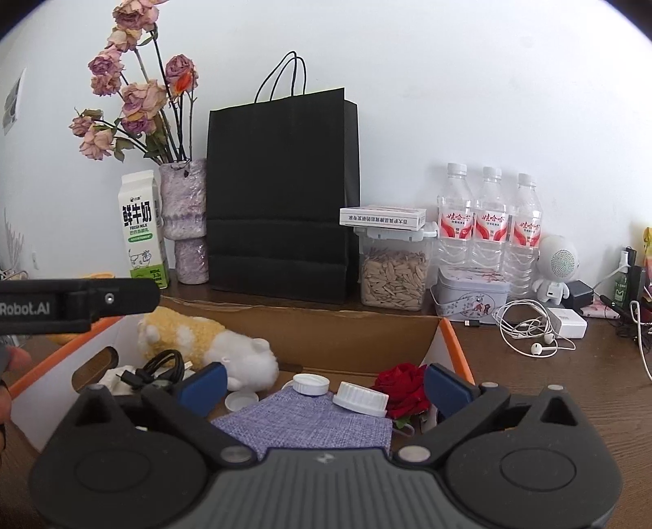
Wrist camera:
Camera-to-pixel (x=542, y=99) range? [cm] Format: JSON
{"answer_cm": 34.7}

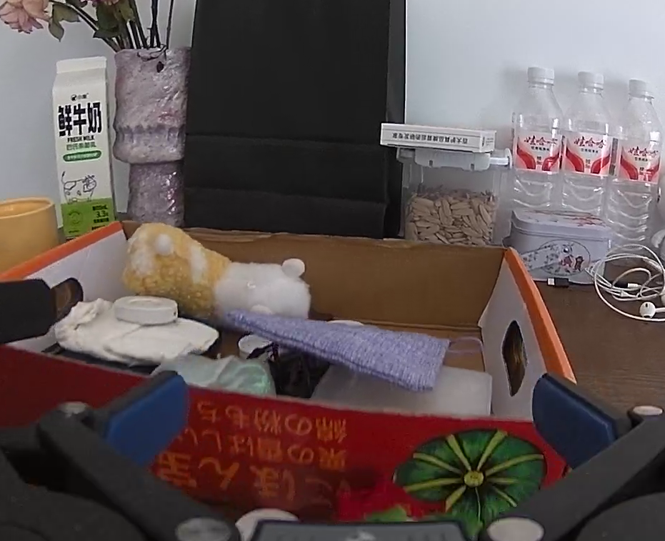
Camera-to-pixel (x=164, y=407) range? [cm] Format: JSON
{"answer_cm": 11.4}

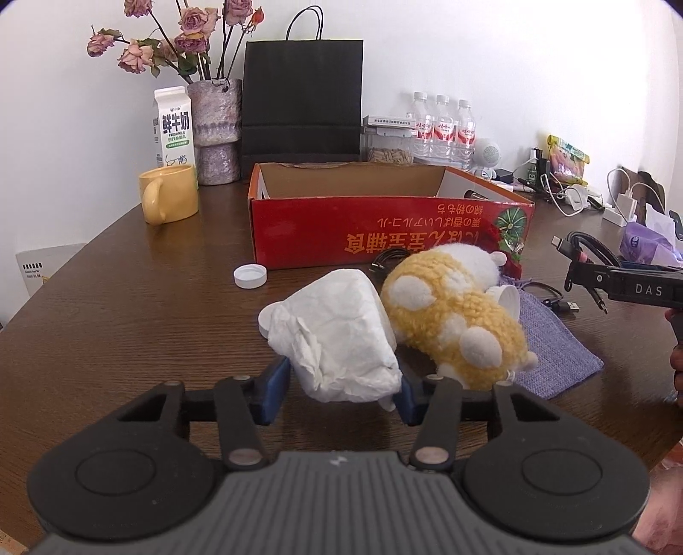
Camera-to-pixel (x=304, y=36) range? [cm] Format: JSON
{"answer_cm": 57.9}

